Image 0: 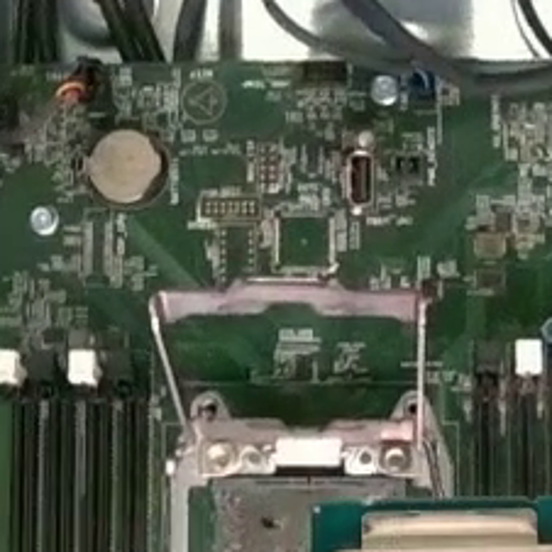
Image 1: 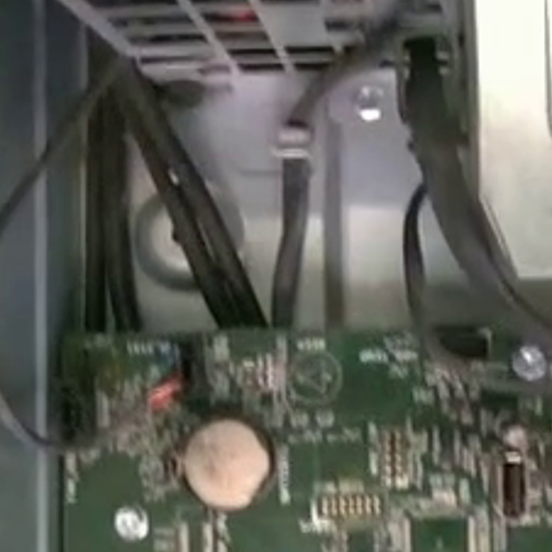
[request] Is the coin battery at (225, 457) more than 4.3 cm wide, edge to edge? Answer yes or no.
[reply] No.
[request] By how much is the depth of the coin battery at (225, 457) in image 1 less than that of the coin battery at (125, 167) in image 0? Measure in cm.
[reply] 4.1
